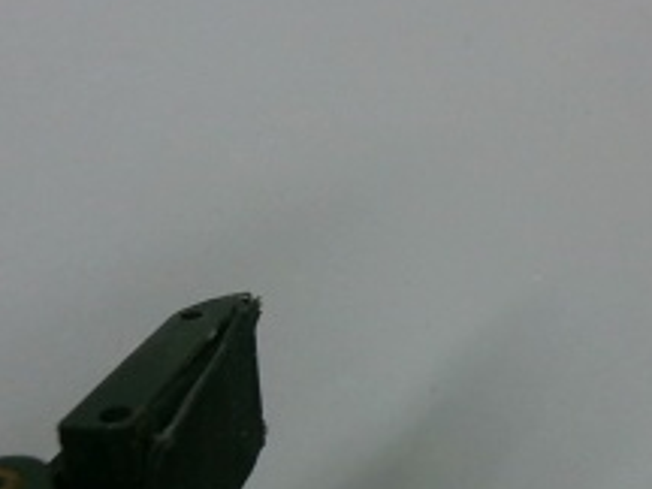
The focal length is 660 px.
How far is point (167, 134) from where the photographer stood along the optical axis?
0.688ft

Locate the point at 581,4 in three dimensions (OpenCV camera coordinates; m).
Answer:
(0.104, -0.098, 0.259)

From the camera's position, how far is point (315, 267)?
0.181 m

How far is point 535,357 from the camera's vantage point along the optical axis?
16.4cm

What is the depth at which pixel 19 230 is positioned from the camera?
0.188m

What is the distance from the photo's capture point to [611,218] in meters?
0.192

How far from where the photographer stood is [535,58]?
23.7 centimetres

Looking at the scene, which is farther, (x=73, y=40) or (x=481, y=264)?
(x=73, y=40)

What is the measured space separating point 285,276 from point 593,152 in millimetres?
110

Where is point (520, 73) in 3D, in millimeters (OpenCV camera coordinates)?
(70, -61, 231)

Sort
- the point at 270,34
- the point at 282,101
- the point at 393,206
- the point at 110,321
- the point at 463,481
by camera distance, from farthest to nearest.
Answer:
the point at 270,34
the point at 282,101
the point at 393,206
the point at 110,321
the point at 463,481

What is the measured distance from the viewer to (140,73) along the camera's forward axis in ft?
0.742

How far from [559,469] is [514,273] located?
0.057 meters

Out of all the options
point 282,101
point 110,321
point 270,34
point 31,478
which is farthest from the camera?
point 270,34

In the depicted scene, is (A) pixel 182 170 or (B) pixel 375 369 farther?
(A) pixel 182 170

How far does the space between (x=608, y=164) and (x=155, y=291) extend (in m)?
0.144

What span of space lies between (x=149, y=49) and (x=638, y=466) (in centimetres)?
19.7

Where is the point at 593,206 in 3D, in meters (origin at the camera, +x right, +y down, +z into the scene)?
(0.083, -0.012, 0.194)

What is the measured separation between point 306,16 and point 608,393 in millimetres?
169

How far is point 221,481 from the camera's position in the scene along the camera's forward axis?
0.277ft

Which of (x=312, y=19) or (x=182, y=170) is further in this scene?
(x=312, y=19)

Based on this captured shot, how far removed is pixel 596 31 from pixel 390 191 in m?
0.121

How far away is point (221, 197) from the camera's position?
19.5 cm
